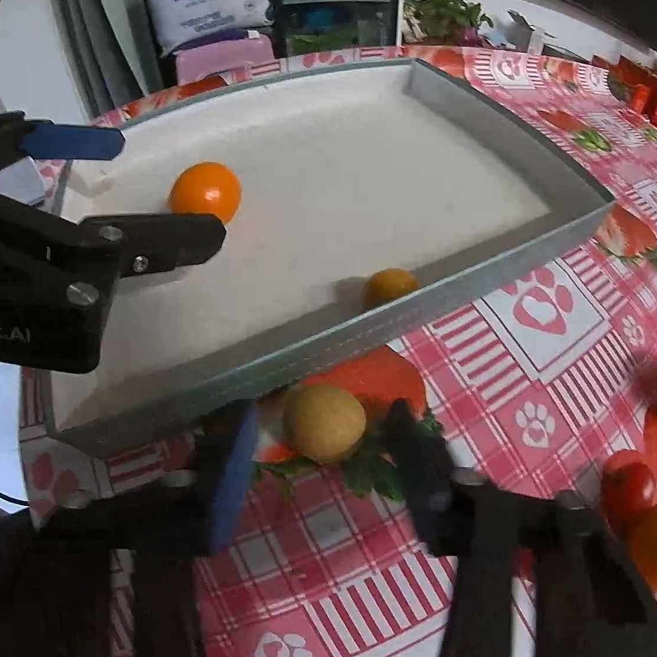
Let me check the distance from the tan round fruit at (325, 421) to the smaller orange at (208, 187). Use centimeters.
The distance is about 11.5 cm.
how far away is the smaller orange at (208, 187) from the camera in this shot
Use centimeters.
Depth: 15.1 cm.
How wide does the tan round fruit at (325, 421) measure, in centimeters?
Probably around 2.6 cm.
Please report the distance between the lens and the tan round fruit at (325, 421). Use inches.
It's about 4.2 in away.
